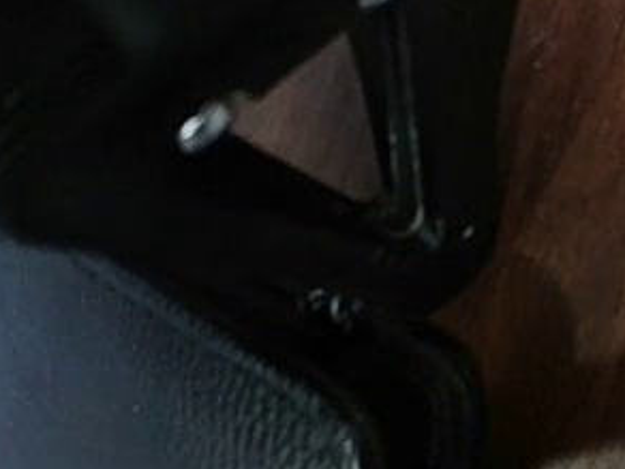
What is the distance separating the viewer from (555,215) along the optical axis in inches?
4.35

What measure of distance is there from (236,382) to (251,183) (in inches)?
1.33

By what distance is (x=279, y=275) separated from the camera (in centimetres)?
8.7

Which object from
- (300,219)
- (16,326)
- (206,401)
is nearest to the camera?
(300,219)

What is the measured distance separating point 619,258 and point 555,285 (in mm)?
12

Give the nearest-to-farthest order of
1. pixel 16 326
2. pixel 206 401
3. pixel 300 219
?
pixel 300 219 → pixel 206 401 → pixel 16 326

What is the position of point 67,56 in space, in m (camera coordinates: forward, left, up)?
(0.052, 0.019, 0.013)

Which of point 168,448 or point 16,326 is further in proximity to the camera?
point 16,326

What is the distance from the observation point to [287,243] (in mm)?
84

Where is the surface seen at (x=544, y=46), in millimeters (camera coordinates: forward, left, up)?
(113, -39, 32)

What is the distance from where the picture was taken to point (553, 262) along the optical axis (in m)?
0.110

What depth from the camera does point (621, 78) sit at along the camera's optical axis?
0.343 feet

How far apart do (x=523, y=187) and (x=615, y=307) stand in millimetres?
25

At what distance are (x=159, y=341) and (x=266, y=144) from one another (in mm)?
56

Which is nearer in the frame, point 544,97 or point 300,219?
point 300,219

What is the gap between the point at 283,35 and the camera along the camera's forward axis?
6.2 centimetres

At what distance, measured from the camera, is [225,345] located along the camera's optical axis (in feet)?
0.336

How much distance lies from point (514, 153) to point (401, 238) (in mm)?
29

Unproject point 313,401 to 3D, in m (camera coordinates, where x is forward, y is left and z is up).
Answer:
(0.091, 0.000, -0.022)

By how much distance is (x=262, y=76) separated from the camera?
64 millimetres

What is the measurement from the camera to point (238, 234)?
0.078 metres

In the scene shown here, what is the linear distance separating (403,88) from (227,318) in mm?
42
